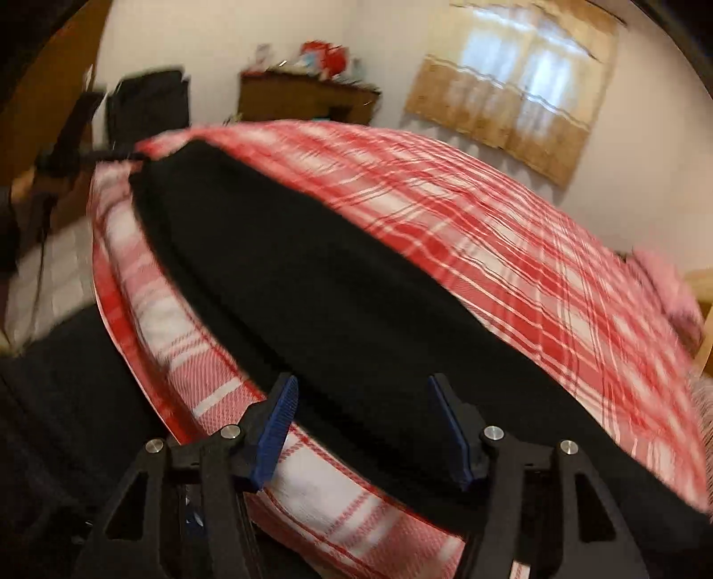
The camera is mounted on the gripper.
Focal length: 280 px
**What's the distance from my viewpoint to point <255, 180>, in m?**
Approx. 0.28 meters.

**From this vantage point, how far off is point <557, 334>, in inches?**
Approx. 10 inches.

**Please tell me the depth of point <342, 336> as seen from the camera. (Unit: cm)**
Approx. 18 centimeters.

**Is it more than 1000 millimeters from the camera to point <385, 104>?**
Yes.

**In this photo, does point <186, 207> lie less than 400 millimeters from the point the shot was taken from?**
Yes.

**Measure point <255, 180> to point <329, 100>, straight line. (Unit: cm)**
Approx. 205 centimeters.

